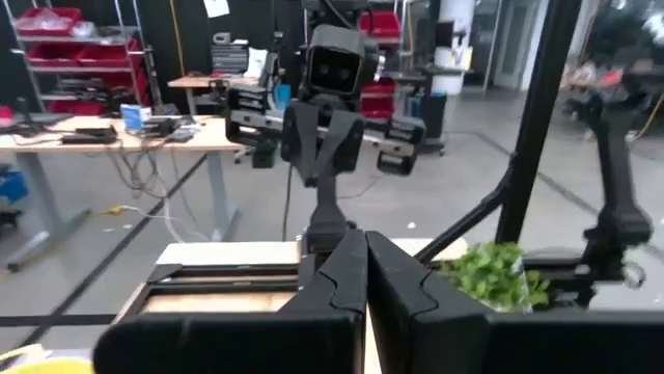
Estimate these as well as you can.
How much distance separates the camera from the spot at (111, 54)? ~163.3 inches
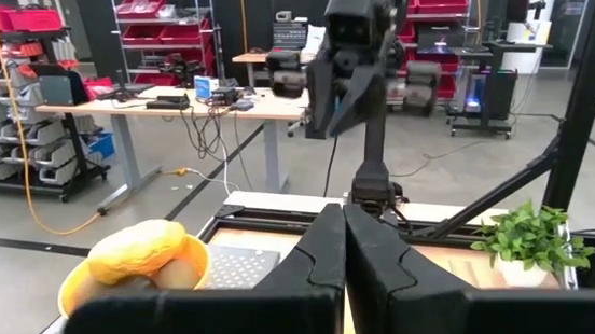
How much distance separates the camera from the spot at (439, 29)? ~162.3 inches
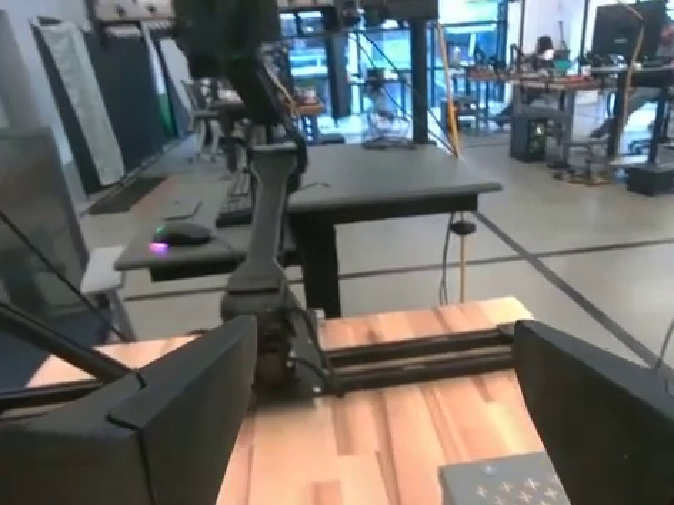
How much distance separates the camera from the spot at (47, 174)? ~54.7 inches
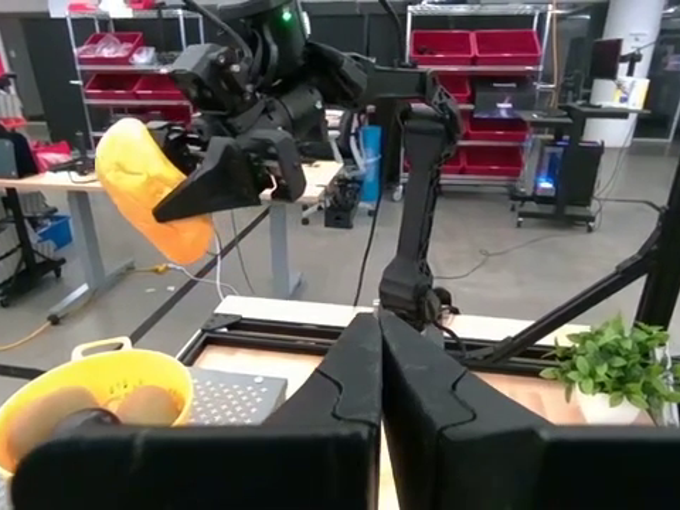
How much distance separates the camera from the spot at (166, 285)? ~114.7 inches
